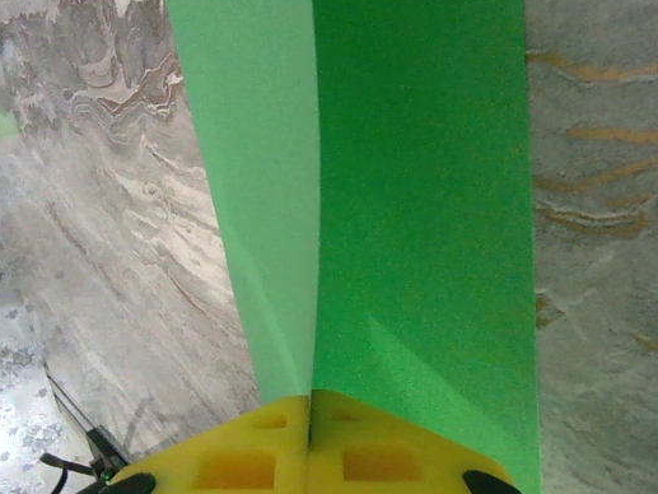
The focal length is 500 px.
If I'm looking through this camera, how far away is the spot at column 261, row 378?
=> It's roughly 17.2 cm from the lens.
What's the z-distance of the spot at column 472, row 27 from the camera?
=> Depth: 7.5 cm.
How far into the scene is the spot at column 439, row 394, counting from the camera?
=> Depth: 10.6 cm.
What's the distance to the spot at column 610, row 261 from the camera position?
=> I'd say 7.4 cm.
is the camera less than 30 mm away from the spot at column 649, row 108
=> no
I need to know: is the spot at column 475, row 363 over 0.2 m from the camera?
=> no
